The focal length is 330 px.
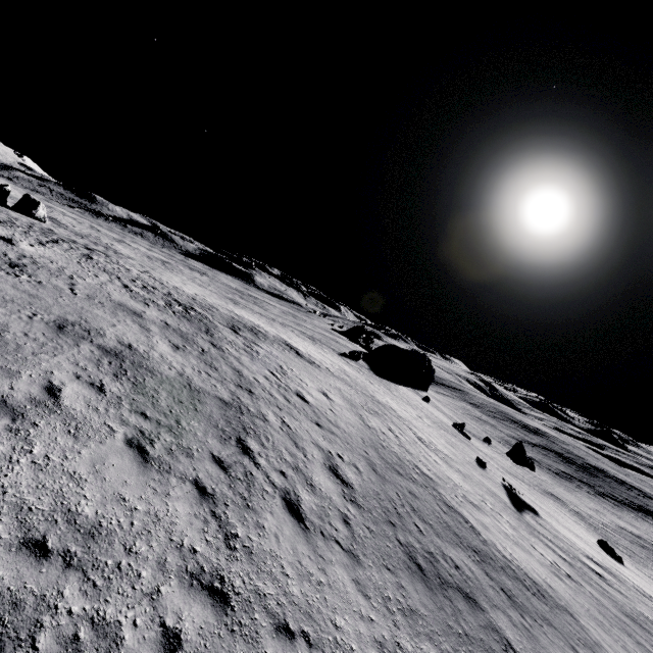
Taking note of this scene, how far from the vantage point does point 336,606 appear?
22.2ft

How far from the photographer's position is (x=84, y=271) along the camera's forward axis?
1792cm

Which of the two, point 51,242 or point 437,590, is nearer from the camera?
point 437,590

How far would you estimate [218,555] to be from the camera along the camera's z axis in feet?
20.4

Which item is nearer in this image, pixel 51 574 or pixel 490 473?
pixel 51 574

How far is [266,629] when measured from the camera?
5535 mm

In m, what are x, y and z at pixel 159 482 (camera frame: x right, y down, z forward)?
(-3.55, 3.31, 6.95)

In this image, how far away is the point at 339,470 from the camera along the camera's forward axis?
11.8 meters

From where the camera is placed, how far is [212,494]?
750 centimetres

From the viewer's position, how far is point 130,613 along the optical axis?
15.2 feet

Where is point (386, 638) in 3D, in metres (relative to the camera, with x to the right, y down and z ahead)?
(1.25, 6.52, 6.83)

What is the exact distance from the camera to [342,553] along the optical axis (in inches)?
325

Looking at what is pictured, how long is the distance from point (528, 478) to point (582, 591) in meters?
37.7

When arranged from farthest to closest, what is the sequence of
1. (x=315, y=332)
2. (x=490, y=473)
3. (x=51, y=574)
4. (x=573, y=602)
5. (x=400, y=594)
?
(x=315, y=332) → (x=490, y=473) → (x=573, y=602) → (x=400, y=594) → (x=51, y=574)

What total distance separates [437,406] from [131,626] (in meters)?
61.9

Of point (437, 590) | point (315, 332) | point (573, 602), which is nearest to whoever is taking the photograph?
point (437, 590)

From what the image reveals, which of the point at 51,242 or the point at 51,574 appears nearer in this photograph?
the point at 51,574

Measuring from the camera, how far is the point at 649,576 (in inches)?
1228

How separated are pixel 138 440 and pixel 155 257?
220 feet

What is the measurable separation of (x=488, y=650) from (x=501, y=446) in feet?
205

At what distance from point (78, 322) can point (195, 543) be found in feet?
29.5

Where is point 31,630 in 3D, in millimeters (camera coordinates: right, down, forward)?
(-3548, 3646, 3922)

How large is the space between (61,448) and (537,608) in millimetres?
14835
